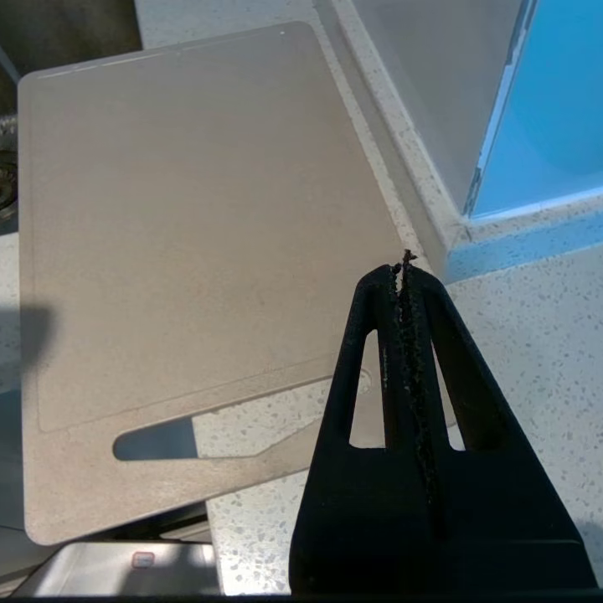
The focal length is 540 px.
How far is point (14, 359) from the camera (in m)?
0.329
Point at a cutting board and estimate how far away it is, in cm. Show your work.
Location: (208, 229)
Opposite edges: (36, 309), (399, 239)
Span in pixels = √((399 − 36)² + (309 − 239)²) = 370 px
Actual span ≈ 23.9 cm
Depth = focal length × actual span / span in pixels = 540 × 23.9 / 370 = 34.9 cm
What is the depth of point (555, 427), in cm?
30.7
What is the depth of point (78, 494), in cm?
28.8
